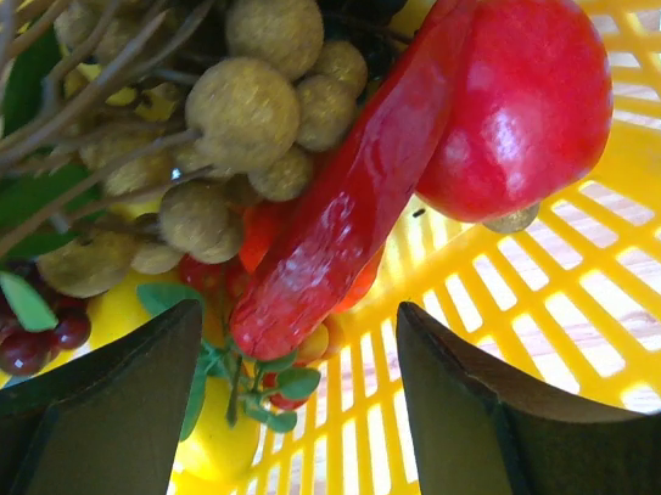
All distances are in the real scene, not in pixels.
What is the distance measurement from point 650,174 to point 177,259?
18.0cm

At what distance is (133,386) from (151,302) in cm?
10.0

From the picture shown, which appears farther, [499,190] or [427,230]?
[427,230]

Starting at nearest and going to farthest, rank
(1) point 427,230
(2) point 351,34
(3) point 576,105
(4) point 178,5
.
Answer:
1. (4) point 178,5
2. (3) point 576,105
3. (2) point 351,34
4. (1) point 427,230

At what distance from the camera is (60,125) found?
10.4 centimetres

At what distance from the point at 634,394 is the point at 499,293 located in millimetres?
72

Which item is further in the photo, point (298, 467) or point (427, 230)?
point (427, 230)

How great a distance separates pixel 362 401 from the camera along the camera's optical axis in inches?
8.45

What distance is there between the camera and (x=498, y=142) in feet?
0.485

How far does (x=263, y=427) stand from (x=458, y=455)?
0.184 meters

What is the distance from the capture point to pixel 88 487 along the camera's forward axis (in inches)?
2.95

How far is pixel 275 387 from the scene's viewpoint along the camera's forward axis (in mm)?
201

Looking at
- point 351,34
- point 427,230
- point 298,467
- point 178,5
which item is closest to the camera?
point 178,5

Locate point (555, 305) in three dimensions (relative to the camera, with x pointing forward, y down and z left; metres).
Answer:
(0.177, 0.022, -0.083)

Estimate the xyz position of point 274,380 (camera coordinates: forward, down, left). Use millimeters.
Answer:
(203, 57, 24)

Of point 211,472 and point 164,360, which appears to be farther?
point 211,472

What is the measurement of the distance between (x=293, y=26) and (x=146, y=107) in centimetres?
4.7

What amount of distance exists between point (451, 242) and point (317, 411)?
107 millimetres

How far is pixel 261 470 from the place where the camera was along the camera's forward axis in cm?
22.8

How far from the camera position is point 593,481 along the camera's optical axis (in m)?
0.050

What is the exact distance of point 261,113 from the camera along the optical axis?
12.1 centimetres

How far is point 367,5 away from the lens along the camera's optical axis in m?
0.175

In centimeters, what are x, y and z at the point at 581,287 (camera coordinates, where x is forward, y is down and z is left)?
(17.4, 1.5, -9.2)
